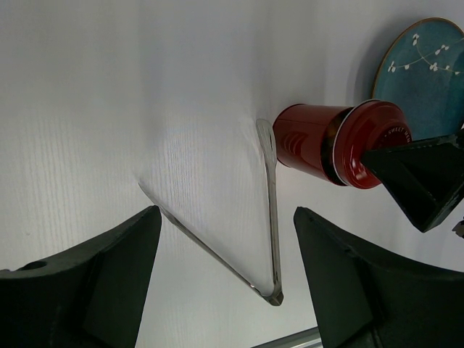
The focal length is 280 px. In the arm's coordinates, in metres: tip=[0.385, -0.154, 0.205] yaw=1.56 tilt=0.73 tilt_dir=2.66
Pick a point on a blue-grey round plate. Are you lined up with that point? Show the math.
Blue-grey round plate: at (419, 77)
Going straight down, the gripper lands at: (166, 157)
Offset right in the picture ≈ 0.381 m
Offset up in the picture ≈ 0.107 m
Picture right, in the arm's axes = (cos(yaw), sin(yaw)) = (cos(1.56), sin(1.56)) = (0.011, 1.000)
Picture up, in the arm's axes = (-sin(yaw), cos(yaw)) = (-1.000, 0.011)
Move = offset right × picture right + offset up × picture up = 0.381 × (0.011, 1.000) + 0.107 × (-1.000, 0.011) = (-0.103, 0.382) m
New position = tip + move = (0.385, -0.154) + (-0.103, 0.382) = (0.282, 0.228) m
Distance to move = √((-0.103)² + 0.382²) = 0.396 m
Lined up (within 0.02 m)? 0.396 ≥ 0.02, so no
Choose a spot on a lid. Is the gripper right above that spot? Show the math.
Lid: at (374, 125)
Going straight down, the gripper lands at: (166, 157)
Offset right in the picture ≈ 0.161 m
Offset up in the picture ≈ 0.043 m
Picture right, in the arm's axes = (cos(yaw), sin(yaw)) = (cos(1.56), sin(1.56)) = (0.011, 1.000)
Picture up, in the arm's axes = (-sin(yaw), cos(yaw)) = (-1.000, 0.011)
Move = offset right × picture right + offset up × picture up = 0.161 × (0.011, 1.000) + 0.043 × (-1.000, 0.011) = (-0.041, 0.161) m
New position = tip + move = (0.385, -0.154) + (-0.041, 0.161) = (0.344, 0.007) m
Distance to move = √((-0.041)² + 0.161²) = 0.166 m
Lined up (within 0.02 m)? 0.166 ≥ 0.02, so no
